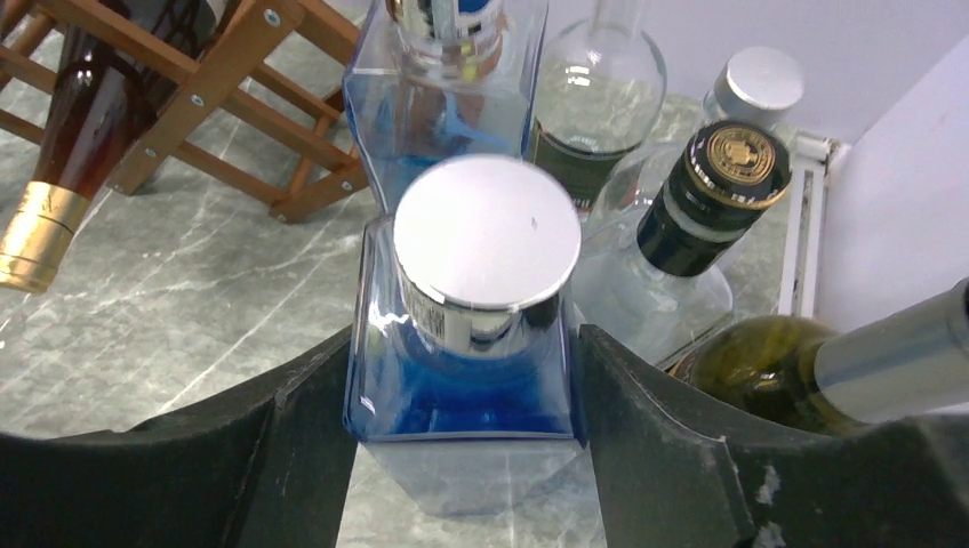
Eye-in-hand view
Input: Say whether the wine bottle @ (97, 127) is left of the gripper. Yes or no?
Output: yes
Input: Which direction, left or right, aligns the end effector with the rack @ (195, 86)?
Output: left
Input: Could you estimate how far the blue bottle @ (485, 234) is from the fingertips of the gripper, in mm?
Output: 59 millimeters
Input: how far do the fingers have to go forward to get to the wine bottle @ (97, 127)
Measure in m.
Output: 0.184 meters
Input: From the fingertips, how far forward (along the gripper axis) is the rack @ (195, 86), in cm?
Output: 18.7 centimeters
